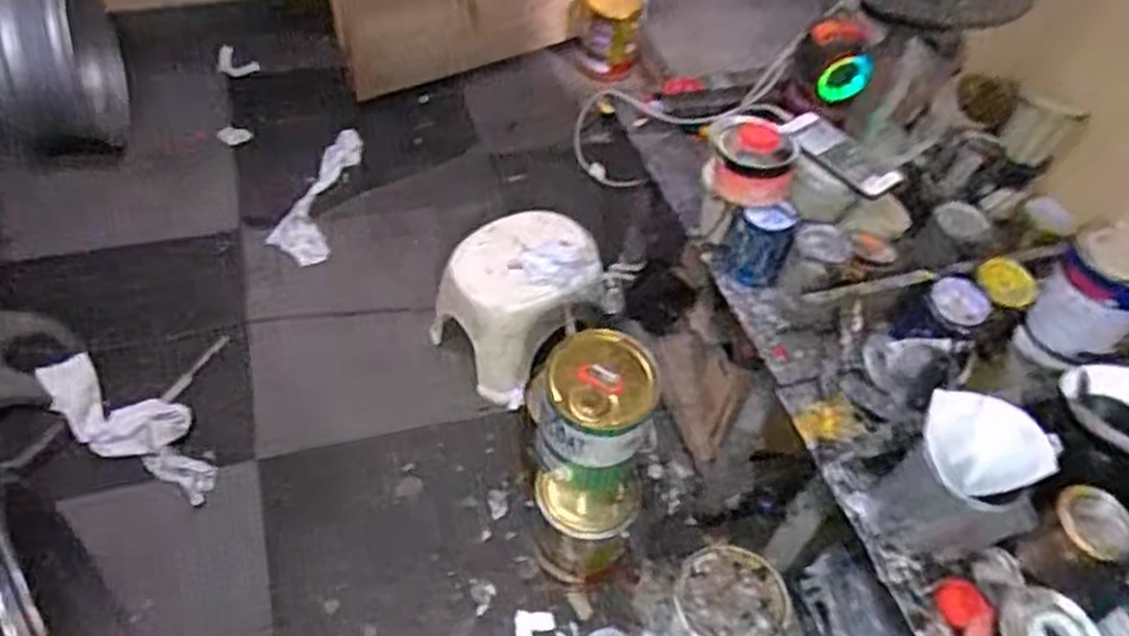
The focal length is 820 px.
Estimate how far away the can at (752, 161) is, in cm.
105.6
